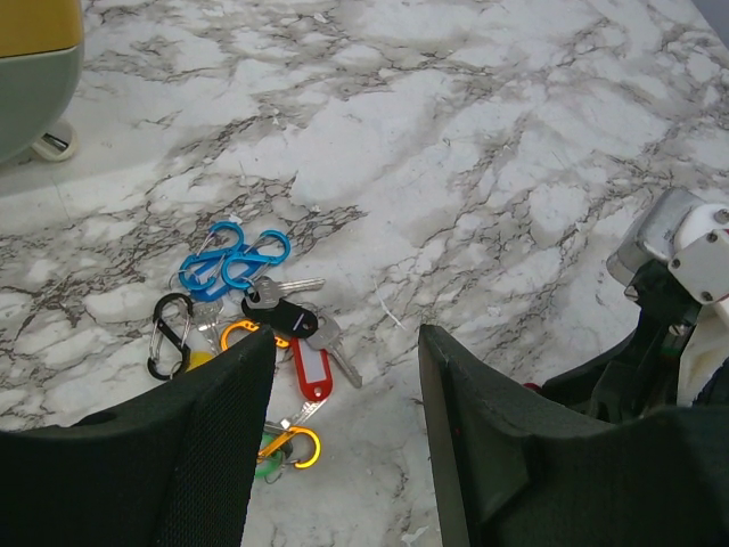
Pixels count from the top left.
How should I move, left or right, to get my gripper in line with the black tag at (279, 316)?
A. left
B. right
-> A
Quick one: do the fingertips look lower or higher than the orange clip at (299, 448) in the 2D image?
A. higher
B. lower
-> A
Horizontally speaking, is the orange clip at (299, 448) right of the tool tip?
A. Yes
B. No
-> B
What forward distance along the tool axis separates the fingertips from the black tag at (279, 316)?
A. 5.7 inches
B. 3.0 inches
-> B
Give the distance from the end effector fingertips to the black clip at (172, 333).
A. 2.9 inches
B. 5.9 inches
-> B
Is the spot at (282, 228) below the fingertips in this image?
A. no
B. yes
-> A
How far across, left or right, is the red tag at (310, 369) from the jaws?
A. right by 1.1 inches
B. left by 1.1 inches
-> B
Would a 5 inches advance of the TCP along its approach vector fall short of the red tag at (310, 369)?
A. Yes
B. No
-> B
